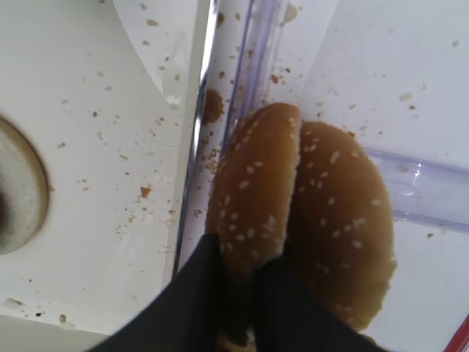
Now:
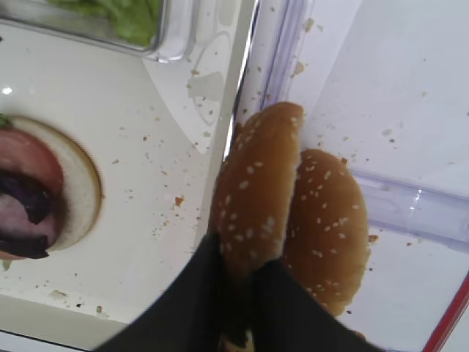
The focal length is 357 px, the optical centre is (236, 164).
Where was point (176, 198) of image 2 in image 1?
[142, 188]
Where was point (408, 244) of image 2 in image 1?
[429, 236]
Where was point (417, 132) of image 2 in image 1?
[445, 95]
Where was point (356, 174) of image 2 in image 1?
[368, 152]
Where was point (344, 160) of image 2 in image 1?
[352, 135]
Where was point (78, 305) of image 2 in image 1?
[38, 314]
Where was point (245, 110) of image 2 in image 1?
[223, 73]
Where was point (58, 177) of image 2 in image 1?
out of view
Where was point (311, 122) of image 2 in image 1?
[309, 86]
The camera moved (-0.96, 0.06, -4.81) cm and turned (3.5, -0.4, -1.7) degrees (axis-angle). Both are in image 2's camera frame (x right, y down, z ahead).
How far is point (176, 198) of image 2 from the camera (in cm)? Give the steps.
In image 1: (142, 188)
Lens distortion: small
With the camera's turn undone = (142, 188) rotated by (-3.5, 0.4, 1.7) degrees = (143, 207)
Parallax in x = 143 − 176 = -33 px
Pixels from centre = 143 − 236 = -93 px
Depth = (focal length × move right − pixels from centre × move ahead) / parallax = (357 × (-0.96) − (-93) × (-4.81)) / (-33) = (-342.72 − 447.33) / (-33) = -790.05 / (-33) = 23.9 cm
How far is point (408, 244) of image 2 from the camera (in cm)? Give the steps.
In image 1: (429, 236)
Lens distortion: small
With the camera's turn undone = (429, 236) rotated by (-3.5, 0.4, 1.7) degrees = (433, 265)
Parallax in x = 433 − 408 = 25 px
Pixels from centre = 433 − 236 = 197 px
Depth = (focal length × move right − pixels from centre × move ahead) / parallax = (357 × (-0.96) − 197 × (-4.81)) / 25 = (-342.72 − (-947.57)) / 25 = 604.85 / 25 = 24.2 cm
